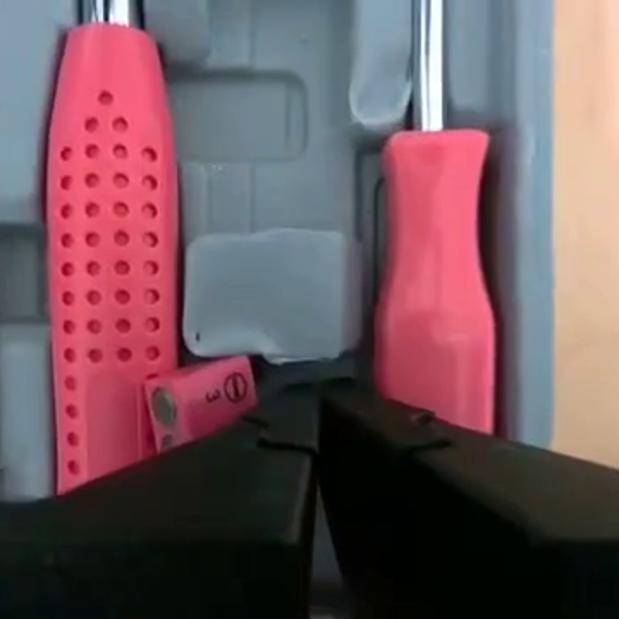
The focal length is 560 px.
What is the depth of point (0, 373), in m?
0.110
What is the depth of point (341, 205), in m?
0.118
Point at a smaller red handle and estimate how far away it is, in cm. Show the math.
Pixel: (434, 274)
Endpoints: (382, 281), (485, 281)
Apparent size = 485 − 382 = 103 px
True size ≈ 1.9 cm
Depth = focal length × true size ÷ apparent size = 560 × 1.9 ÷ 103 = 10.3 cm
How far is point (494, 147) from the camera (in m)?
0.106
